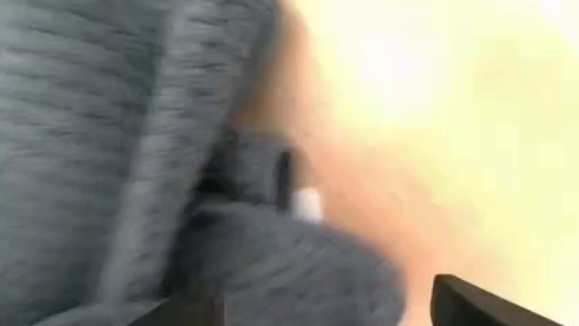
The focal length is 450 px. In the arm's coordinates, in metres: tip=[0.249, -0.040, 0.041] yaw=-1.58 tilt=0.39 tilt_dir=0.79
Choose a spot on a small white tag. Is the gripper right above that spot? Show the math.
Small white tag: pixel (306, 205)
Going straight down, the gripper lands at: (360, 266)
Error right in the image ≈ -0.018 m
Error up in the image ≈ 0.019 m
Image right, in the arm's axes = (cos(yaw), sin(yaw)) = (cos(-1.58), sin(-1.58)) = (-0.009, -1.000)
Image up, in the arm's axes = (-sin(yaw), cos(yaw)) = (1.000, -0.009)
Move = error right · image right + error up · image up = -0.018 · (-0.009, -1.000) + 0.019 · (1.000, -0.009) = (0.019, 0.018) m
New position = tip + move = (0.249, -0.040) + (0.019, 0.018) = (0.268, -0.022) m
Distance to move = √(0.019² + 0.018²) = 0.026 m
Lined up (within 0.02 m)? 0.026 ≥ 0.02, so no
